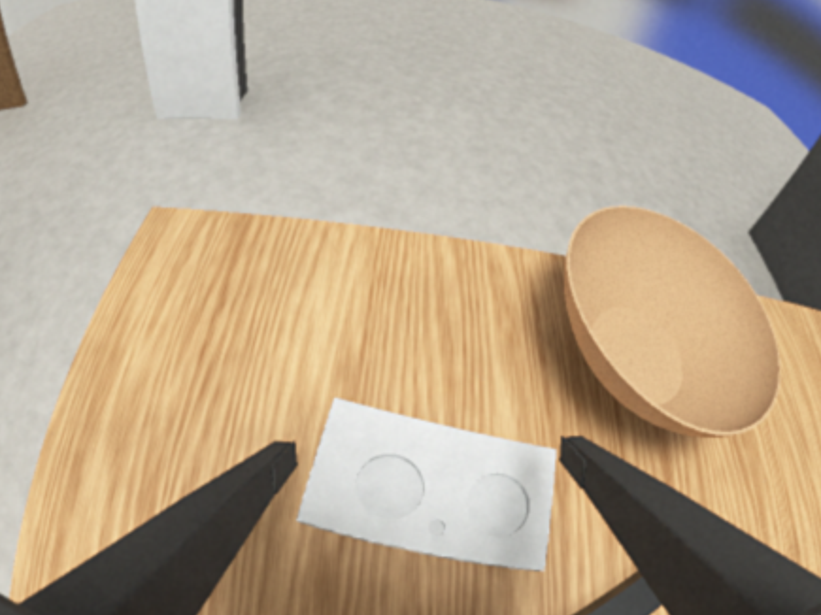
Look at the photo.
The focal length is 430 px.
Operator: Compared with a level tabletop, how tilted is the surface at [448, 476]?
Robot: 0 deg
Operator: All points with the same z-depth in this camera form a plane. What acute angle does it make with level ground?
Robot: 37 deg
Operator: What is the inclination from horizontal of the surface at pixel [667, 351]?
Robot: 1 deg
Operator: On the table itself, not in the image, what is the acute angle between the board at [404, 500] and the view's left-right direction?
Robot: 12 deg
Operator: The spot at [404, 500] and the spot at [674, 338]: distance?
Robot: 21 centimetres
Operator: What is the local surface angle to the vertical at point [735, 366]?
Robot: 38 deg
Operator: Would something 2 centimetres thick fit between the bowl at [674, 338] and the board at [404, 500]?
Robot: yes
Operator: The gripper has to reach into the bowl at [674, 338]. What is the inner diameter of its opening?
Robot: 15 centimetres
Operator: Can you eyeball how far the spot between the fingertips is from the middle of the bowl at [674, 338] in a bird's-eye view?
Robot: 16 centimetres
